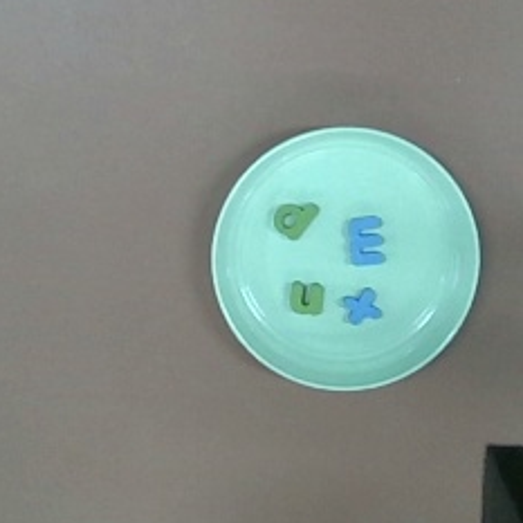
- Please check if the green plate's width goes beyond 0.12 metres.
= Yes.
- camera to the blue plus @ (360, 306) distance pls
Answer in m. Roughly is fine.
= 0.67
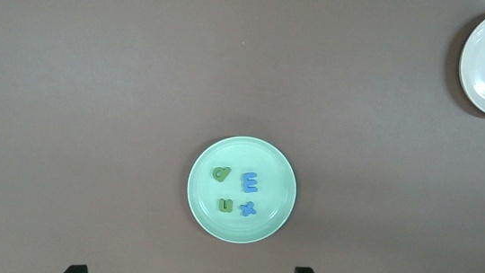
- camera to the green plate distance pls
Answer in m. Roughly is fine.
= 0.66
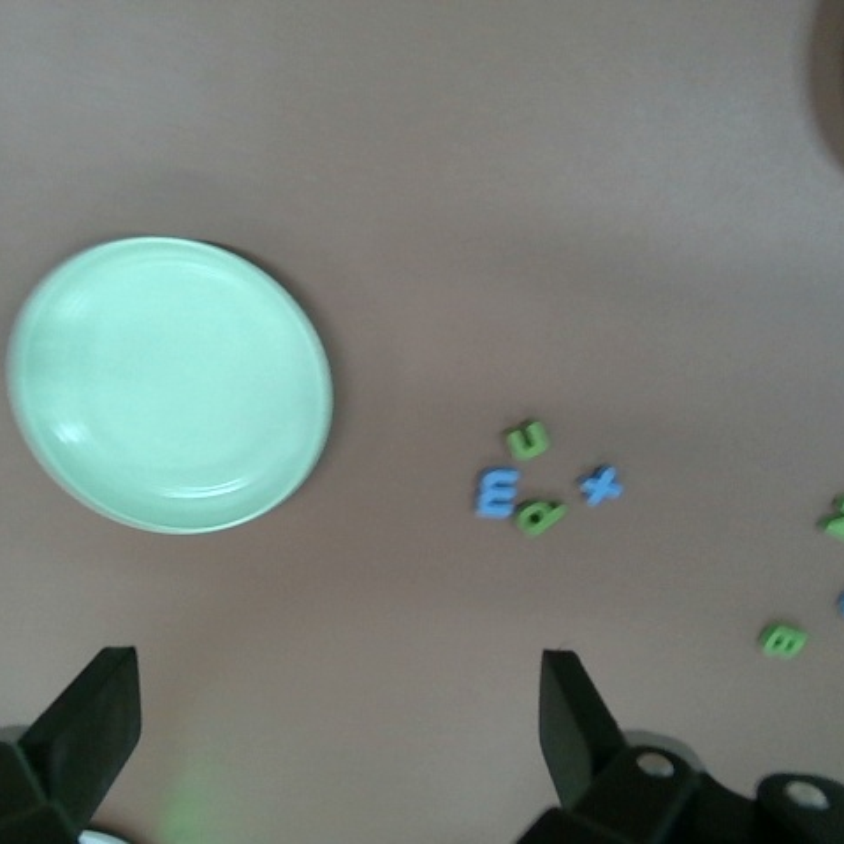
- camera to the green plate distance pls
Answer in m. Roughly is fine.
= 0.46
